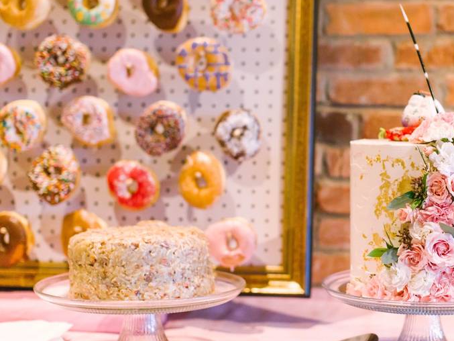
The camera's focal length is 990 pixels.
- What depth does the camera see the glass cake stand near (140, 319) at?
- about 1.305 metres
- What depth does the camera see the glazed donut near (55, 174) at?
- about 1.565 metres
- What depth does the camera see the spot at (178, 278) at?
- about 1.273 metres
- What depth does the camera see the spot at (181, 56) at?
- about 1.563 metres
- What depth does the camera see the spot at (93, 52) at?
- about 1.587 metres
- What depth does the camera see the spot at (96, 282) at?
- about 1.258 metres
